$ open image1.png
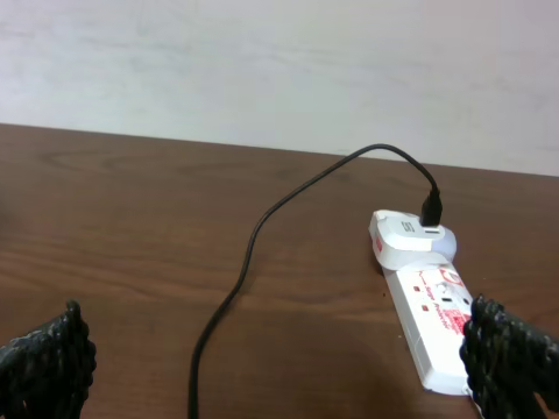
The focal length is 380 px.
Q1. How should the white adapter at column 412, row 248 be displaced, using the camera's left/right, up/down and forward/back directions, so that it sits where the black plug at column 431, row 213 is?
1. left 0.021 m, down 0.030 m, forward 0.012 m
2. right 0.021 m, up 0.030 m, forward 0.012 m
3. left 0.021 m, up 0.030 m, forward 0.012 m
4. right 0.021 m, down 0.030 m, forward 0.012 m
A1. 2. right 0.021 m, up 0.030 m, forward 0.012 m

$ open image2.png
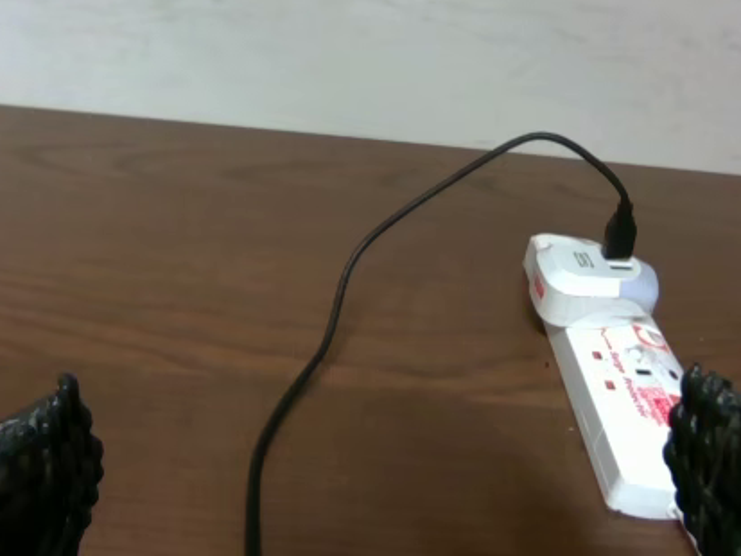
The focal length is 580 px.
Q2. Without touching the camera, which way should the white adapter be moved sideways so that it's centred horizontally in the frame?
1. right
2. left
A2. 2. left

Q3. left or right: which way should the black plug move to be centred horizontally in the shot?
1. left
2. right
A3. 1. left

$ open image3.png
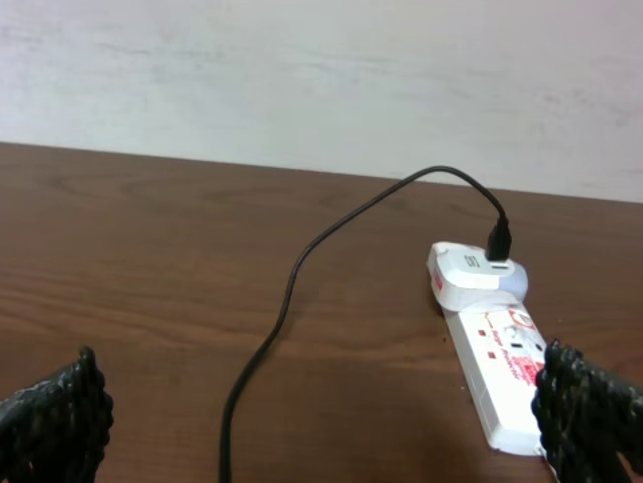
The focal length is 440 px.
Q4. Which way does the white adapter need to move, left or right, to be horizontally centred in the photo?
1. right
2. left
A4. 2. left

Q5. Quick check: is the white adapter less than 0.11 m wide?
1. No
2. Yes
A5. 2. Yes

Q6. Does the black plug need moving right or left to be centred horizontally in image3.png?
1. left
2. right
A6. 1. left

